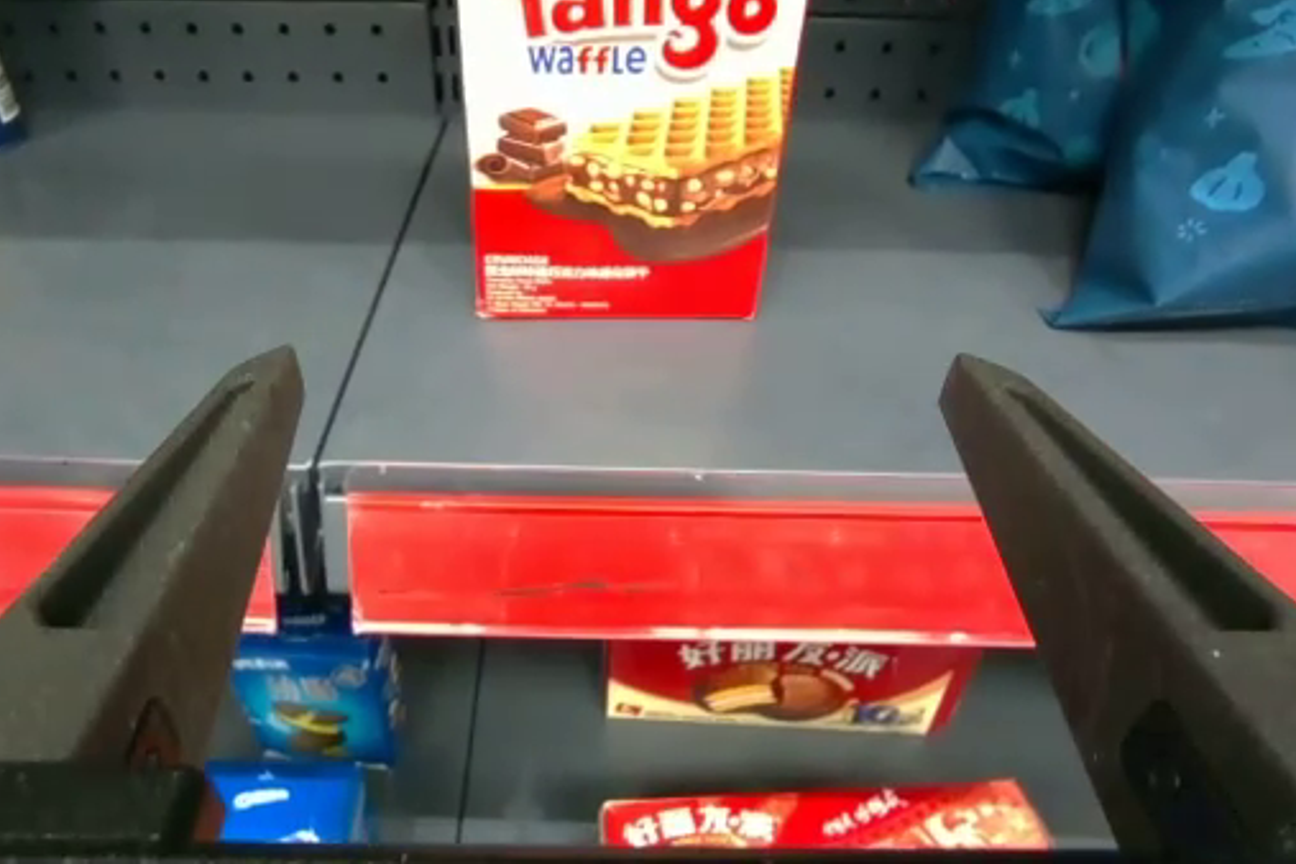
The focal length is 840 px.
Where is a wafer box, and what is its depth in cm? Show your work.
Position in the image: (624, 121)
Edges: (469, 131), (788, 131)
Size in the image = 788 - 469 = 319 px
True size: about 10.8 cm
Distance from the camera = focal length * true size / size in the image = 840 * 10.8 / 319 = 28.4 cm
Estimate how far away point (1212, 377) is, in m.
0.287
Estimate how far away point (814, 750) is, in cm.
64.1
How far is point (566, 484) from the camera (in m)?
0.247
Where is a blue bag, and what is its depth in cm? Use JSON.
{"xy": [1200, 121], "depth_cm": 29.2}
